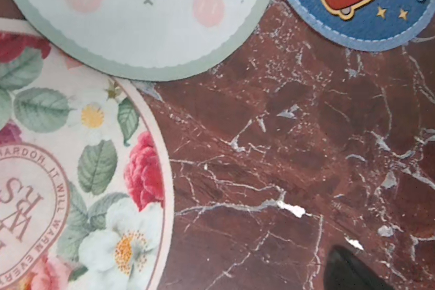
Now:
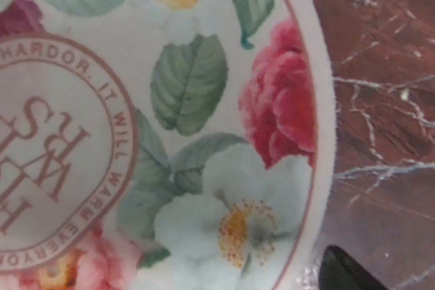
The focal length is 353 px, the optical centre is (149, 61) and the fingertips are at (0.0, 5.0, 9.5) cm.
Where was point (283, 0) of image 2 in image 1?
[142, 121]
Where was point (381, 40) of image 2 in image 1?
[191, 140]
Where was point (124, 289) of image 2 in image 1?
out of view
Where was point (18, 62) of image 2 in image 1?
[4, 158]
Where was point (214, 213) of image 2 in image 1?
[112, 240]
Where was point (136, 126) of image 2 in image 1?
[69, 191]
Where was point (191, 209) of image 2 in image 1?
[100, 239]
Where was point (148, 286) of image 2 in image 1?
out of view
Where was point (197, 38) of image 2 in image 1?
[102, 141]
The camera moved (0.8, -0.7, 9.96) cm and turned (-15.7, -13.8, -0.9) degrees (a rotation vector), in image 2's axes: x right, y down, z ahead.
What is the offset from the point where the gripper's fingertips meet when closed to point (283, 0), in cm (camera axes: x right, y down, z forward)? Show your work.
Same point in image 1: (142, 121)
Lens distortion: small
With the camera's turn undone = (142, 121) rotated by (15.7, 13.8, 0.9) degrees = (228, 24)
Parallax in x = 228 − 283 = -55 px
Pixels from centre = 228 − 149 = 79 px
Depth = (focal length × move right − pixels from centre × move ahead) ÷ parallax = (353 × 0.8 − 79 × 9.96) ÷ (-55) = (282.4 − 786.84) ÷ (-55) = -504.44 ÷ (-55) = 9.2 cm
Right of the camera = (x − centre x) × depth ÷ focal length = (283 − 149) × 9.2 ÷ 353 = 3.5 cm
Down from the camera = (y − centre y) × depth ÷ focal length = (0 − 61) × 9.2 ÷ 353 = -1.6 cm
Offset = (right, down, depth) − fingertips = (3.5, -1.6, 9.2) − (0.0, 5.0, 9.5) = (3.5, -6.6, -0.3) cm
Between the fingers? no
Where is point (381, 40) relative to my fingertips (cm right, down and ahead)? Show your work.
Same point in image 1: (191, 140)
Lens distortion: small
With the camera's turn undone = (191, 140) rotated by (15.7, 13.8, 0.9) degrees = (279, 45)
Parallax in x = 279 − 381 = -102 px
Pixels from centre = 279 − 149 = 130 px
Depth = (focal length × move right − pixels from centre × move ahead) ÷ parallax = (353 × 0.8 − 130 × 9.96) ÷ (-102) = (282.4 − 1294.8) ÷ (-102) = -1012.4 ÷ (-102) = 9.9 cm
Right of the camera = (x − centre x) × depth ÷ focal length = (381 − 149) × 9.9 ÷ 353 = 6.5 cm
Down from the camera = (y − centre y) × depth ÷ focal length = (40 − 61) × 9.9 ÷ 353 = -0.6 cm
Offset = (right, down, depth) − fingertips = (6.5, -0.6, 9.9) − (0.0, 5.0, 9.5) = (6.5, -5.6, 0.4) cm
Between the fingers? no
